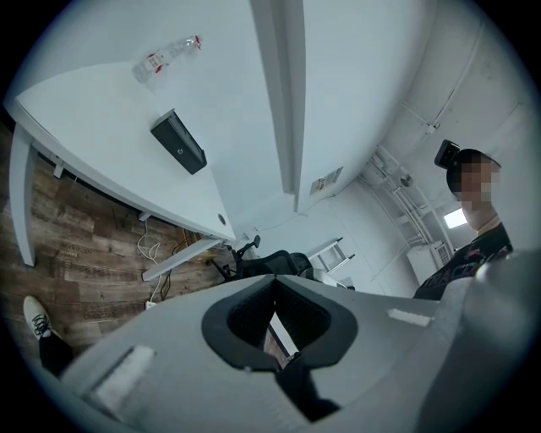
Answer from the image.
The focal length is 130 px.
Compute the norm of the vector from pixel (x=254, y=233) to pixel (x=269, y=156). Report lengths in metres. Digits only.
1.38
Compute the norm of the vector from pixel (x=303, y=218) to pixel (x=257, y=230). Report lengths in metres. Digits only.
0.83
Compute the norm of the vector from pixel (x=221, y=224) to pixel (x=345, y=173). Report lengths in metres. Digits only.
2.03
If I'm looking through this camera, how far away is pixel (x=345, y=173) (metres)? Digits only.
1.84
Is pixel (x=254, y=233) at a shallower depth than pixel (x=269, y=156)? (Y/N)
N
